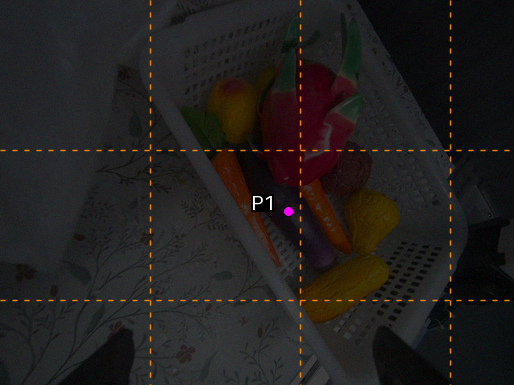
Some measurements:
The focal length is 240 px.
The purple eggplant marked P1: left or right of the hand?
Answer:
right
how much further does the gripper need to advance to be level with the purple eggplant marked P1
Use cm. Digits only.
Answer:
18.5
